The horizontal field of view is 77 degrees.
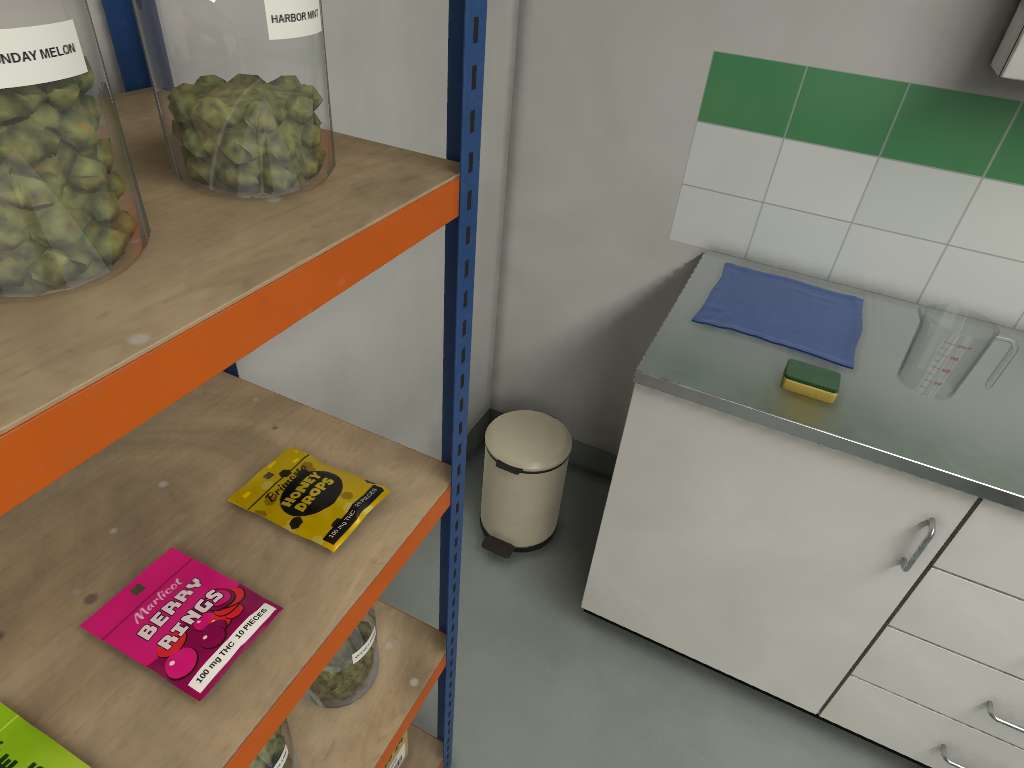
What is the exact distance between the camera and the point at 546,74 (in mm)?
1610

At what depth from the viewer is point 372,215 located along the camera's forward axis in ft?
1.729

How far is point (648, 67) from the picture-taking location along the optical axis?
149.9 cm

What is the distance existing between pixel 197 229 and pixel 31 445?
0.222 meters

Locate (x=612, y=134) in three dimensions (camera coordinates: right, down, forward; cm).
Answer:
(25.2, -62.6, 161.5)

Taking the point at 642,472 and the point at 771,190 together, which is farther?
the point at 771,190

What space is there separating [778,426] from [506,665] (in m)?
0.974

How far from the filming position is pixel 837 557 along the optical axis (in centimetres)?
125.4

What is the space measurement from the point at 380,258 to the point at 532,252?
1.395m

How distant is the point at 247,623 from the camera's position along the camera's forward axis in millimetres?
673

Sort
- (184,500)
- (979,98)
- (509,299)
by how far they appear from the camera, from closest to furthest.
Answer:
1. (184,500)
2. (979,98)
3. (509,299)

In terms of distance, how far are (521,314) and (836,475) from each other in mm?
1102

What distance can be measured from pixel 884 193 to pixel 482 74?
1.197m

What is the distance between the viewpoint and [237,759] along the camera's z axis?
59.4 cm

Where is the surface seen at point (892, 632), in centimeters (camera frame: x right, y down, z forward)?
(76.2, 49.8, 129.1)

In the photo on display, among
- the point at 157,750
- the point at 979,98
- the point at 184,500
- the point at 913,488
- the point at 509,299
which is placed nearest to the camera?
the point at 157,750

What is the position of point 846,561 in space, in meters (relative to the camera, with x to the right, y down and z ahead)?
(0.649, 0.344, 1.250)

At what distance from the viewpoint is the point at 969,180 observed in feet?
4.404

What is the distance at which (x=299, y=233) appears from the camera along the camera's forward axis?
0.490 m

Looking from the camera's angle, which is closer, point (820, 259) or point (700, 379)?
point (700, 379)

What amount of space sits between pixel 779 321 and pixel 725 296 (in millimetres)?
133

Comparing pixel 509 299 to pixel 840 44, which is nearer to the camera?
pixel 840 44

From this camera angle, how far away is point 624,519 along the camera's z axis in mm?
1456
